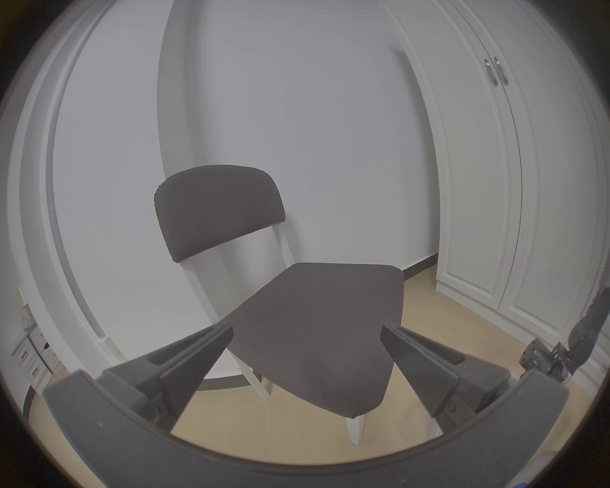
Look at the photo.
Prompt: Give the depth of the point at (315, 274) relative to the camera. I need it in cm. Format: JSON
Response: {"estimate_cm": 48}

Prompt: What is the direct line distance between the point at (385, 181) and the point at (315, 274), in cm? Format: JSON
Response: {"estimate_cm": 65}

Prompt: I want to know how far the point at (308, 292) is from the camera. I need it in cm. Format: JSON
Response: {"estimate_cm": 40}

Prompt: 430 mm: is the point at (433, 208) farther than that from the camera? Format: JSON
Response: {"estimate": true}

